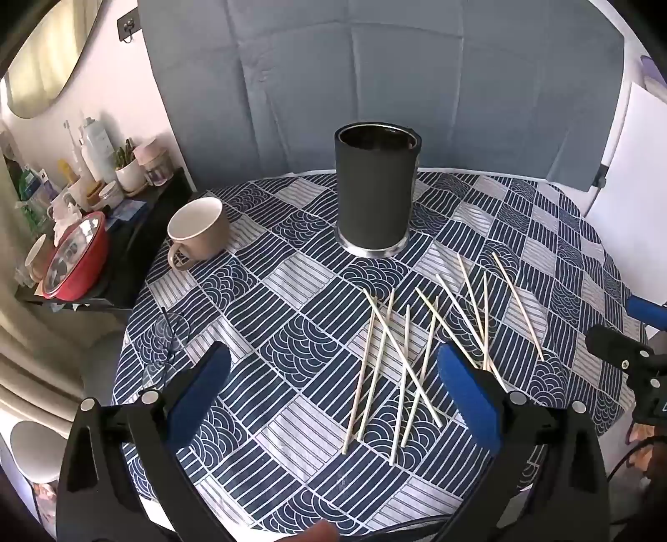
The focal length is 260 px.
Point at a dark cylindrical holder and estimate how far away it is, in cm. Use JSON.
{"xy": [376, 155], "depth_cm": 25.2}
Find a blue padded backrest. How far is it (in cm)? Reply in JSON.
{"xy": [508, 85], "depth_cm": 32.4}
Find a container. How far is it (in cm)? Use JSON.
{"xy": [151, 155], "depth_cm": 38.9}
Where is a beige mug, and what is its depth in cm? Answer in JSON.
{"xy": [186, 230], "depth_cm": 36.2}
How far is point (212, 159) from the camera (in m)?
0.474
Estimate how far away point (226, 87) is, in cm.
35.4
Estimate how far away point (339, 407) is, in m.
0.243
